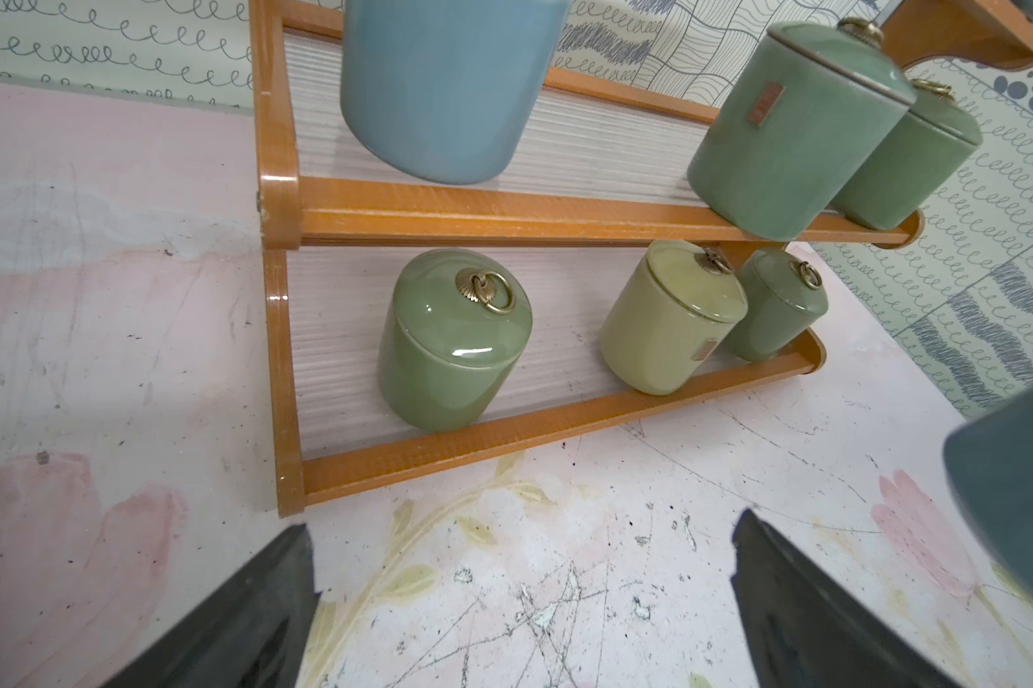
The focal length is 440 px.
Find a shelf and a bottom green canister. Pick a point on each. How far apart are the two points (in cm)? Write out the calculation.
Shelf: at (507, 216), depth ≈ 17.5 cm
Bottom green canister: at (452, 343), depth ≈ 20.7 cm
Difference across the image ≈ 5.7 cm
Depth difference = 20.7 - 17.5 = 3.2 cm
Straight-line distance = sqrt(difference across the image^2 + depth difference^2) = sqrt(5.7^2 + 3.2^2) = 6.5 cm
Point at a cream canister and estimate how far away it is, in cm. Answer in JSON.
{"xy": [669, 319], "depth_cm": 29.3}
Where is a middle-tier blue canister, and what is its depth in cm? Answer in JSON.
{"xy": [452, 54], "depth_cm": 13.6}
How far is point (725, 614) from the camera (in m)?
0.281
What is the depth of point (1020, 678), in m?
0.339
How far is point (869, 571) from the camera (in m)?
0.347
